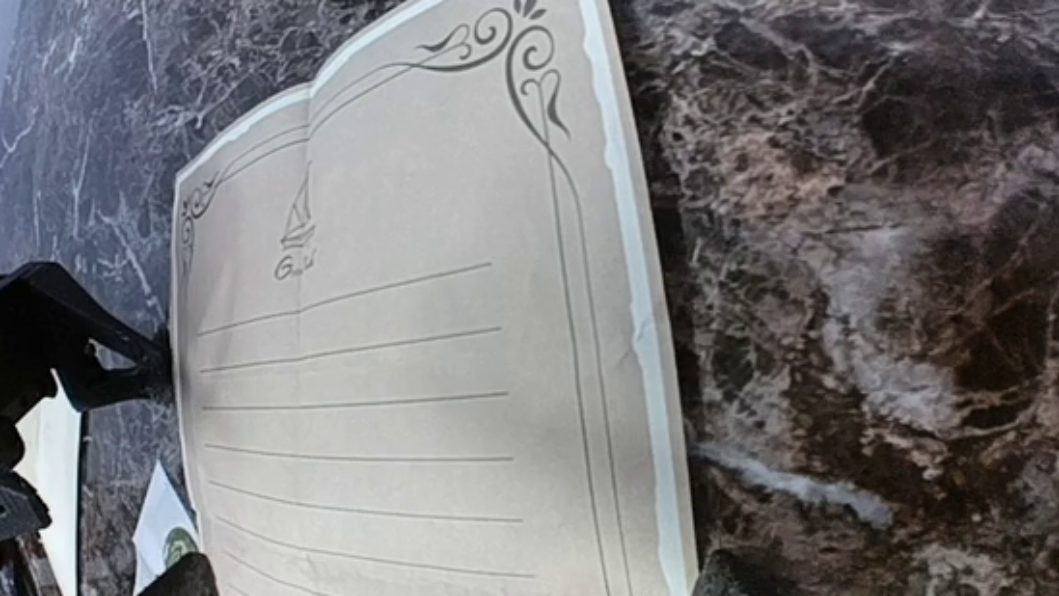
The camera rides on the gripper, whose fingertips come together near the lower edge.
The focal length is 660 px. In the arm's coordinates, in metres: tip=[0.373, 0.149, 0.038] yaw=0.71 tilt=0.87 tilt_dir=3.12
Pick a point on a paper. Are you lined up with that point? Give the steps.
Paper: at (427, 386)
Spot straight below the gripper: (557, 546)
Gap right in the image ≈ -0.031 m
Gap up in the image ≈ 0.029 m
Image right, in the arm's axes = (cos(yaw), sin(yaw)) = (cos(0.71), sin(0.71)) = (0.758, 0.652)
Image up, in the arm's axes = (-sin(yaw), cos(yaw)) = (-0.652, 0.758)
Move = gap right × image right + gap up × image up = -0.031 × (0.758, 0.652) + 0.029 × (-0.652, 0.758) = (-0.042, 0.002) m
New position = tip + move = (0.373, 0.149) + (-0.042, 0.002) = (0.331, 0.151) m
Length of the move = √((-0.042)² + 0.002²) = 0.042 m
Lined up (within 0.02 m)? 0.042 ≥ 0.02, so no
